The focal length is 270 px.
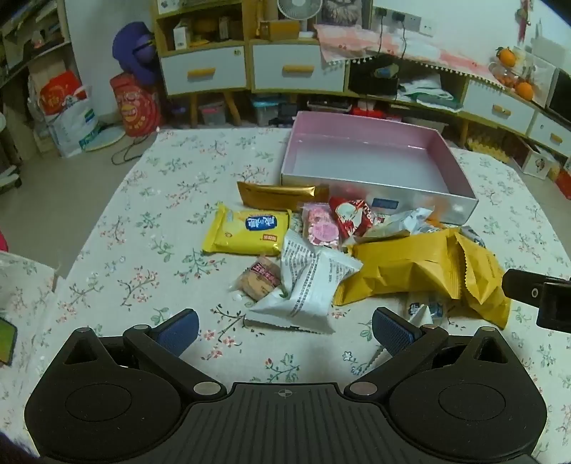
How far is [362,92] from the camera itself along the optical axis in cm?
91.0

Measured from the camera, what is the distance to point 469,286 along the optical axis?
6.87 inches

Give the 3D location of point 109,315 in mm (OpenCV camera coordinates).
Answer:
(-187, 73, 230)

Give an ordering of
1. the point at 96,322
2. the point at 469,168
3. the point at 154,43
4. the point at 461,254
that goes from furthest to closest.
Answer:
the point at 154,43
the point at 469,168
the point at 96,322
the point at 461,254

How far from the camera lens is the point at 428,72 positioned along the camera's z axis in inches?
32.75

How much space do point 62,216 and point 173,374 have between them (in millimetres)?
1179

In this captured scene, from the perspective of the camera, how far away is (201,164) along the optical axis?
1.280 feet

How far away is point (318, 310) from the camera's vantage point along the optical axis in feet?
0.679

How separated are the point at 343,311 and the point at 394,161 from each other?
0.904ft

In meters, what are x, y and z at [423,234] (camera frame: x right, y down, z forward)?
(0.124, -0.011, 0.219)

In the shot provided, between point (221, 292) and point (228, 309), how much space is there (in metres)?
0.021

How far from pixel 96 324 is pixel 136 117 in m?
1.229

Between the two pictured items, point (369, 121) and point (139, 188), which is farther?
point (369, 121)

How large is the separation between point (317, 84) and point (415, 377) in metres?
1.085

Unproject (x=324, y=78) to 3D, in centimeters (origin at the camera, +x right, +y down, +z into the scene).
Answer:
(14.8, -65.3, 88.5)

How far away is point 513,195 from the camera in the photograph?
0.354 m

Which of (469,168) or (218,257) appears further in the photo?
(469,168)

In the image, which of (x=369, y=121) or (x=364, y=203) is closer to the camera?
(x=364, y=203)

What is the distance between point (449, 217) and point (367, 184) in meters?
0.123

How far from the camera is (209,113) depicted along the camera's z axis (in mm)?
1076

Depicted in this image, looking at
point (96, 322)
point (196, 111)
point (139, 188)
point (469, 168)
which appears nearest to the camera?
point (96, 322)

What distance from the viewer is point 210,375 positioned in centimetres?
19.9

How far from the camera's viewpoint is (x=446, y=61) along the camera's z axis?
0.741m
